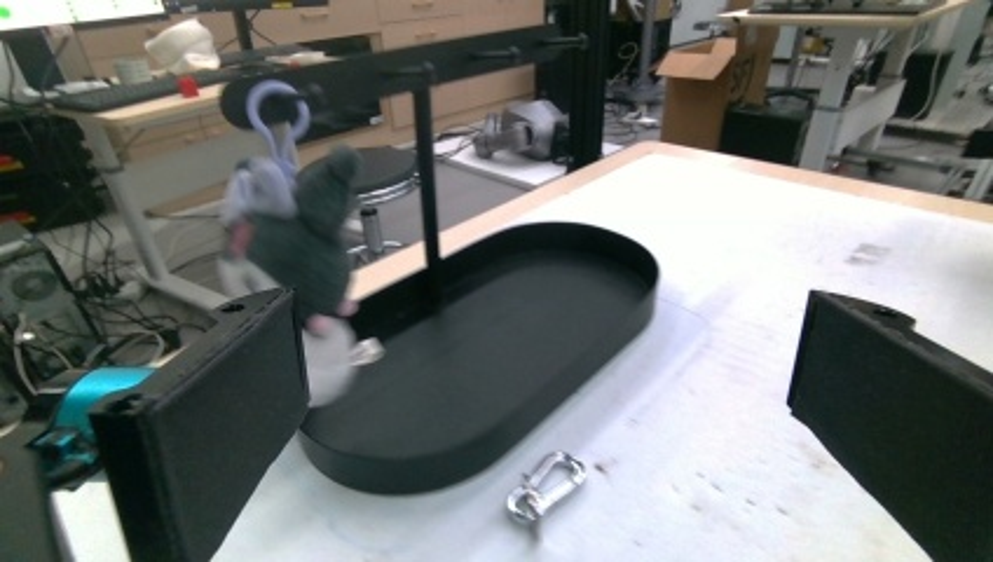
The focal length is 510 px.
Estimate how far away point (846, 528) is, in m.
0.24
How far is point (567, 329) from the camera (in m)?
0.38
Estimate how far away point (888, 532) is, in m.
0.24
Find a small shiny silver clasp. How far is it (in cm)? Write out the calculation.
Pixel: (532, 497)
Opposite edges: (533, 474), (557, 502)
Span in pixels = √((557 - 533)² + (502 - 474)²) = 37 px
True span ≈ 1.9 cm
Distance = focal length · true span / span in pixels = 510 · 1.9 / 37 = 26.2 cm
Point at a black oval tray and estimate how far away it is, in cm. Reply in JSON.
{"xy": [497, 329], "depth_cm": 38.0}
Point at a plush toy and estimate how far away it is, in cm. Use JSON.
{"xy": [284, 214], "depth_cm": 25.4}
